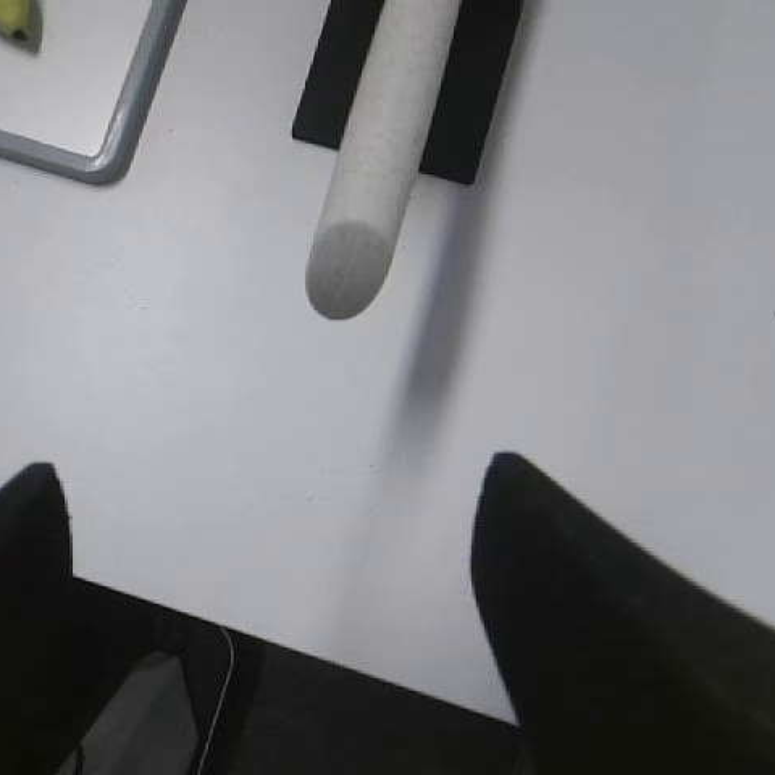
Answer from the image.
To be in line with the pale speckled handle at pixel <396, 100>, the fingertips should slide 3 centimetres right.
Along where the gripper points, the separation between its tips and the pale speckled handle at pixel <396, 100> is 8 centimetres.
